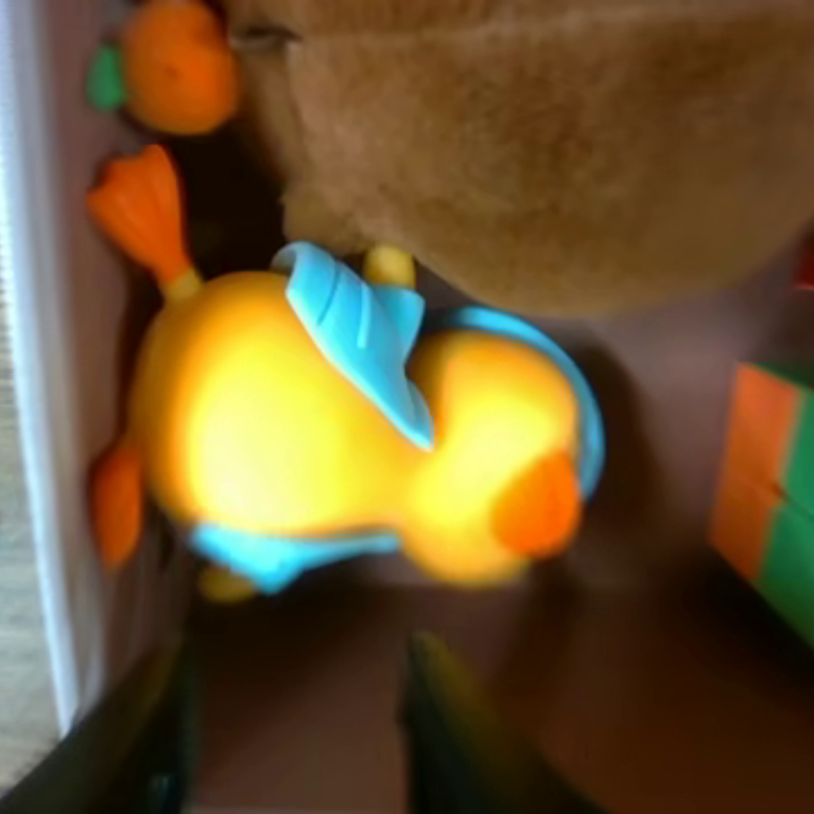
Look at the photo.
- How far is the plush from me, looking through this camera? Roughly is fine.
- approximately 97 millimetres
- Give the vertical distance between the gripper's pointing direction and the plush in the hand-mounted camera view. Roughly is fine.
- up: 61 millimetres
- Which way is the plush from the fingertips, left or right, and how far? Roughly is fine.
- right: 39 millimetres
